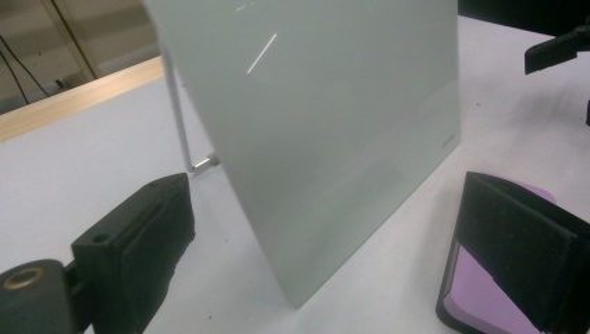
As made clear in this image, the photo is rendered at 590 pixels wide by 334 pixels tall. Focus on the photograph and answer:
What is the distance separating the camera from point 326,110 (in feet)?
0.526

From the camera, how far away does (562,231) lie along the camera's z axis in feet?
0.202

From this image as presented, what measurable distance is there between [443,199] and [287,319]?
15.0 centimetres

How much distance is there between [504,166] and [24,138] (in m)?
0.451

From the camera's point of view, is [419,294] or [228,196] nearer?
[419,294]

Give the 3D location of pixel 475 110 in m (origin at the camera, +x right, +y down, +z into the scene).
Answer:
(0.190, -0.060, 0.317)

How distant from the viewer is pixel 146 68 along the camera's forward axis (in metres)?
0.426

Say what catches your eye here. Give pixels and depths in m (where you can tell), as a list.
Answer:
- pale green glass board [313,131]
- purple eraser [486,306]: 0.167 m

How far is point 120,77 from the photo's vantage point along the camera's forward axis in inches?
16.18

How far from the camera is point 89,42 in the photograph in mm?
1235

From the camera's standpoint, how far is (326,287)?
0.634 feet

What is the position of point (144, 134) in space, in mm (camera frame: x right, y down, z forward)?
(-151, -33, 300)

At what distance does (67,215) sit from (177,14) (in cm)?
21.1

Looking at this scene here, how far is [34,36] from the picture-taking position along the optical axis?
107.6cm

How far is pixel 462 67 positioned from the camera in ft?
1.245

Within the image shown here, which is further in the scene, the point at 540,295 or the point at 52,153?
the point at 52,153

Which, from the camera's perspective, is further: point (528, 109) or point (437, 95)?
point (528, 109)

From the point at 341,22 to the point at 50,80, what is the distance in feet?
4.724
